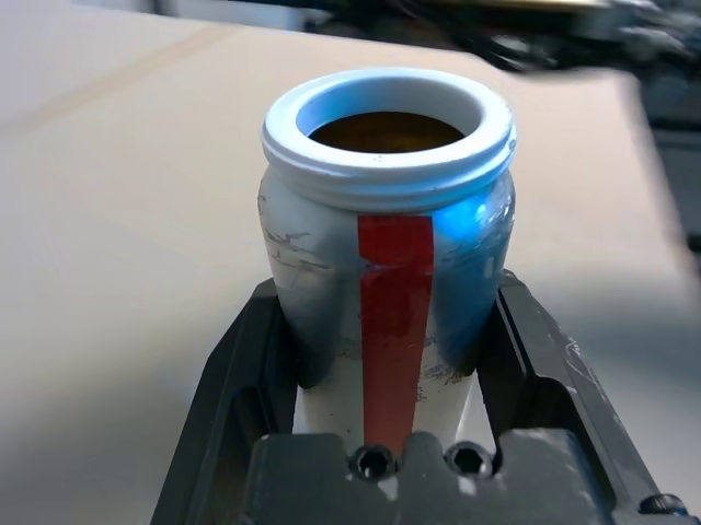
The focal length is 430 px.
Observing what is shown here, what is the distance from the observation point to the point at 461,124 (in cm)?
8.6

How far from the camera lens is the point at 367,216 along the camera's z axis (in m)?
0.07

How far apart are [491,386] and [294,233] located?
5.6 centimetres

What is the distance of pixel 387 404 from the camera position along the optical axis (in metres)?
0.10

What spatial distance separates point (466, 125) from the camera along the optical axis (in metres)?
0.09

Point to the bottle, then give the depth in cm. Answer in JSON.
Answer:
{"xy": [386, 263], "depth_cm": 7.1}

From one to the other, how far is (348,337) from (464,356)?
2.9 cm

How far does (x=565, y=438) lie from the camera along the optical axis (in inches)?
2.44

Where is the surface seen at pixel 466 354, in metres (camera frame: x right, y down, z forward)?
(0.025, 0.020, 0.096)

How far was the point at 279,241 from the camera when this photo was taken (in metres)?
0.08

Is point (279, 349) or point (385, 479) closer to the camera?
point (385, 479)

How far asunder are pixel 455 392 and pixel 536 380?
0.03 metres

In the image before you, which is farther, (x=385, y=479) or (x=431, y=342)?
(x=431, y=342)

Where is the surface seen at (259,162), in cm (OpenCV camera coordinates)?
(-7.8, -8.6, 36.3)

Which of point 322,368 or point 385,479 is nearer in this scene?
point 385,479

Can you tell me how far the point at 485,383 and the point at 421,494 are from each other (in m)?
0.05

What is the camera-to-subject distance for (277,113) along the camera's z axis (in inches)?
3.16

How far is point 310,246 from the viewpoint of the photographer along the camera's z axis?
0.07 metres
